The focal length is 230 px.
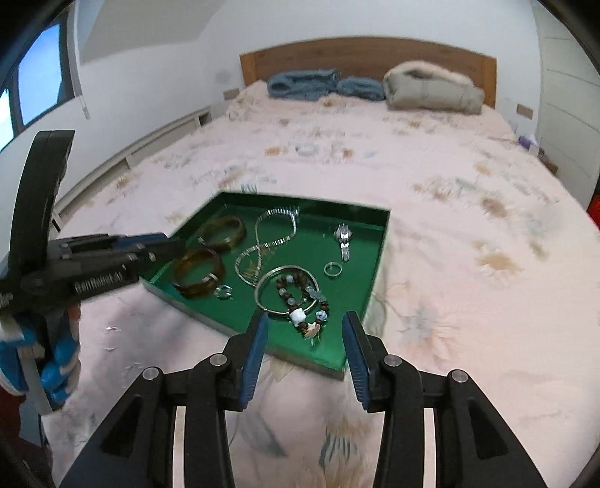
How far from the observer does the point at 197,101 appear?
1519mm

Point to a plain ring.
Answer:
(333, 269)

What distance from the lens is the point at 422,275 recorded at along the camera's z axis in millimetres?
243

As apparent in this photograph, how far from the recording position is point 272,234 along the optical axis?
33.2 cm

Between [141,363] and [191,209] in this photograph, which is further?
[191,209]

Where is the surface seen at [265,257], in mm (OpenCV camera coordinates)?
(-52, 2, 301)

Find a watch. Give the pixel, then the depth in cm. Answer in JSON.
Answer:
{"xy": [343, 240], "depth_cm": 29.4}

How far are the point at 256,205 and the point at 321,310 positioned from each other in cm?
23.1

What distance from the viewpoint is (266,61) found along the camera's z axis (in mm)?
1247

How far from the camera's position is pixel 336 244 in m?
0.302

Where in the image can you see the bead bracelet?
(300, 297)

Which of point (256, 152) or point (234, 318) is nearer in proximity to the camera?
point (234, 318)

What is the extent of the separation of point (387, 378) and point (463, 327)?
17.6 centimetres

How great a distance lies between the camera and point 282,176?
1.554ft

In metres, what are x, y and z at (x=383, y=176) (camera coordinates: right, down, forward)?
(0.154, -0.157, 0.422)

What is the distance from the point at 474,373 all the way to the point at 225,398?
212 millimetres

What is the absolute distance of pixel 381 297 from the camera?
0.762 feet

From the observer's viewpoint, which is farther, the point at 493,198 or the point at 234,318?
the point at 493,198

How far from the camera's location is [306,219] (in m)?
0.348

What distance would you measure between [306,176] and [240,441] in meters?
0.450

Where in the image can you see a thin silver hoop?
(268, 280)
